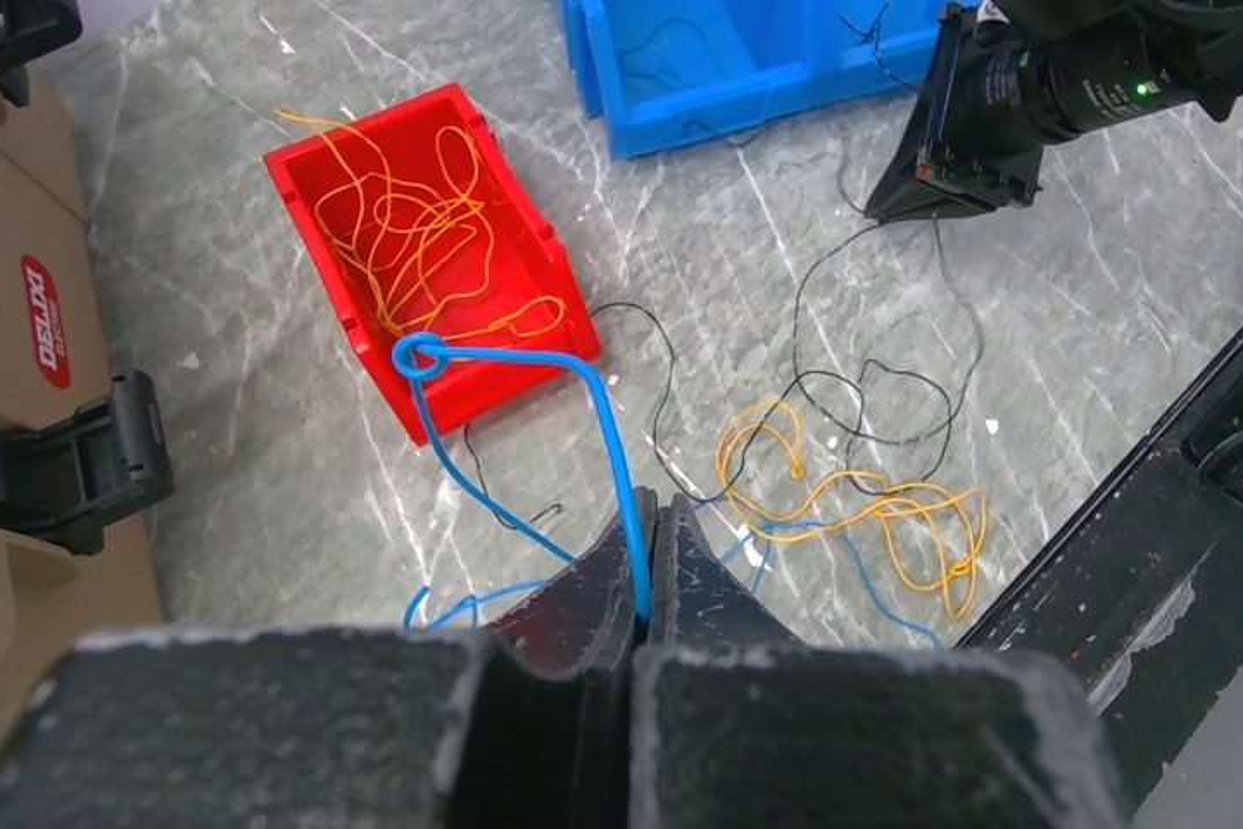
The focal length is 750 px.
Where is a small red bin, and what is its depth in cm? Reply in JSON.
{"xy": [465, 401], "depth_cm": 42.0}
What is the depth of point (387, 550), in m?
0.42
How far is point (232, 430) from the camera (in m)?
0.44
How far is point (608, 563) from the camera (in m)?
0.10
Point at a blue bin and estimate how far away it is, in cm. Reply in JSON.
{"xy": [708, 64], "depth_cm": 56.1}
